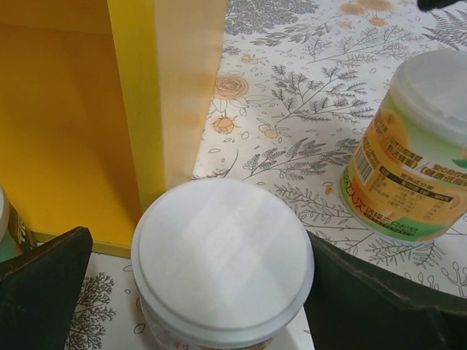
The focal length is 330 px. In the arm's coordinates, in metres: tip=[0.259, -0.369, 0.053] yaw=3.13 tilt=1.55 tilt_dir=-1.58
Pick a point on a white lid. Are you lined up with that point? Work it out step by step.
White lid: at (223, 258)
Going straight down, the gripper lands at: (186, 239)
Offset right in the image: about 0.011 m
Offset up in the image: about -0.024 m
Image right, in the arm's axes = (cos(yaw), sin(yaw)) = (cos(3.13), sin(3.13)) = (-1.000, 0.012)
Image up, in the arm's axes = (-sin(yaw), cos(yaw)) = (-0.012, -1.000)
Move = offset right * image right + offset up * image up = 0.011 * (-1.000, 0.012) + (-0.024) * (-0.012, -1.000) = (-0.011, 0.024) m
Target = tip + move = (0.259, -0.369) + (-0.011, 0.024) = (0.248, -0.345) m
Distance to move = sqrt((-0.011)^2 + 0.024^2) = 0.026 m
Lined up (within 0.02 m)? 0.026 >= 0.02, so no
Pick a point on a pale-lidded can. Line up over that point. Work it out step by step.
Pale-lidded can: at (404, 180)
Going straight down, the gripper lands at: (186, 239)
Offset right in the image: about 0.115 m
Offset up in the image: about 0.038 m
Image right, in the arm's axes = (cos(yaw), sin(yaw)) = (cos(3.13), sin(3.13)) = (-1.000, 0.012)
Image up, in the arm's axes = (-sin(yaw), cos(yaw)) = (-0.012, -1.000)
Move = offset right * image right + offset up * image up = 0.115 * (-1.000, 0.012) + 0.038 * (-0.012, -1.000) = (-0.115, -0.037) m
Target = tip + move = (0.259, -0.369) + (-0.115, -0.037) = (0.144, -0.406) m
Distance to move = sqrt((-0.115)^2 + (-0.037)^2) = 0.121 m
Lined up to begin with (within 0.02 m)? 0.121 >= 0.02, so no
